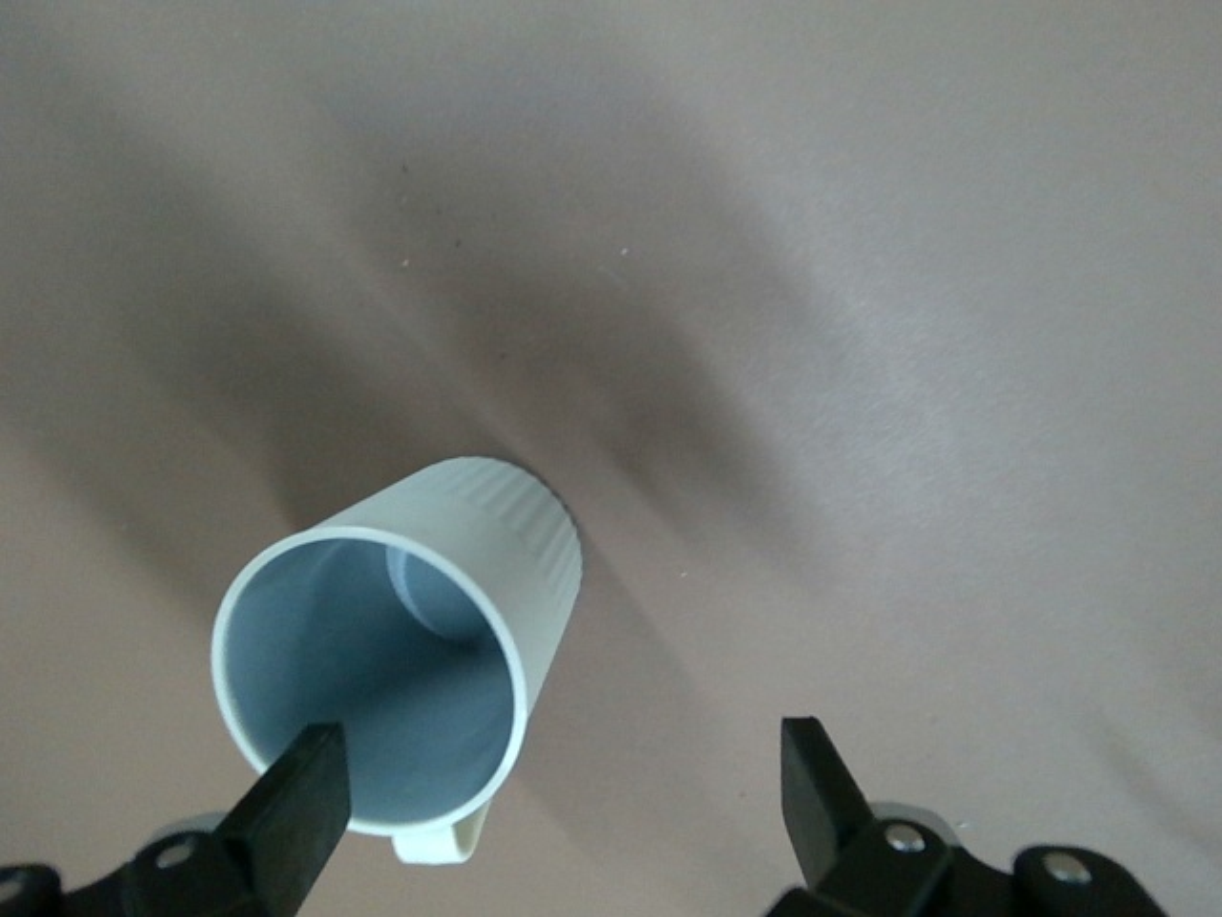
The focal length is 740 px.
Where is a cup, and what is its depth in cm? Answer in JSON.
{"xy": [405, 621], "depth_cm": 26.2}
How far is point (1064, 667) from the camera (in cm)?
24.6
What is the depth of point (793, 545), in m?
0.249
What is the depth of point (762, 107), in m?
0.219
